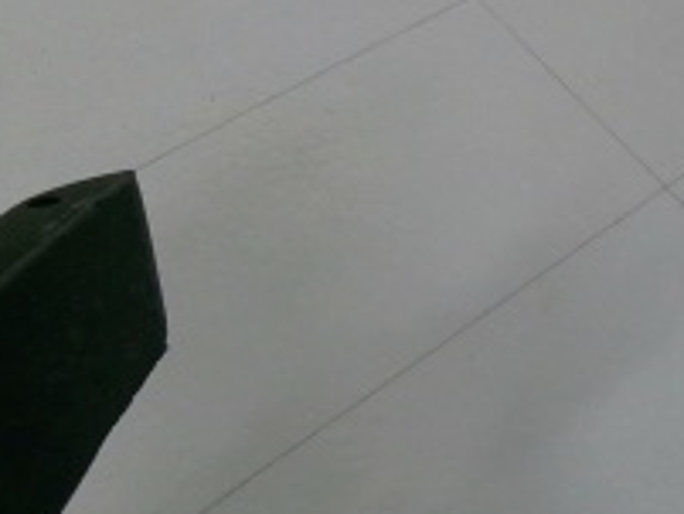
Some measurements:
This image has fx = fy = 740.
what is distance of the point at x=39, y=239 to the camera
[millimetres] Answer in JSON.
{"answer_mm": 76}
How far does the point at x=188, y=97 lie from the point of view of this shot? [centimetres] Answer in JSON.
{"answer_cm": 23.0}
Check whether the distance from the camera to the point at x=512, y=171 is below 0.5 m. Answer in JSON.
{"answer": true}
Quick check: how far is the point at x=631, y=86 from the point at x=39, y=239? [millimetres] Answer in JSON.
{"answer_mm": 192}
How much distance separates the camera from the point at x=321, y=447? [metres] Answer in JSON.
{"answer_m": 0.177}
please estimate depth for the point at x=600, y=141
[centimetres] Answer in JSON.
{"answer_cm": 21.0}
